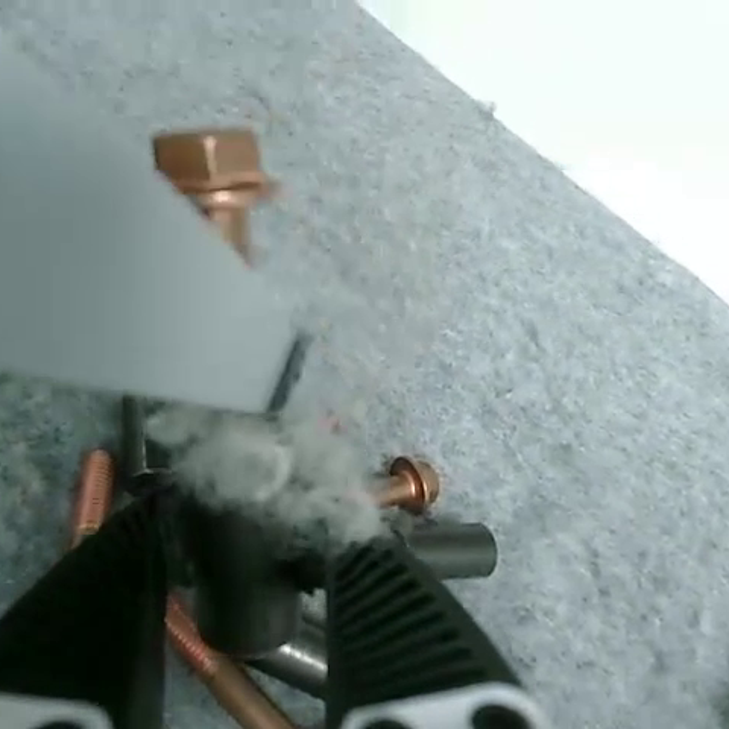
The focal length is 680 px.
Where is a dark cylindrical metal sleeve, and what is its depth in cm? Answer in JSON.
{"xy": [456, 550], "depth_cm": 21.1}
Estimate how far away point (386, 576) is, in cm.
10.0
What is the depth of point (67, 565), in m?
0.099
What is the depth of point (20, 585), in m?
0.175
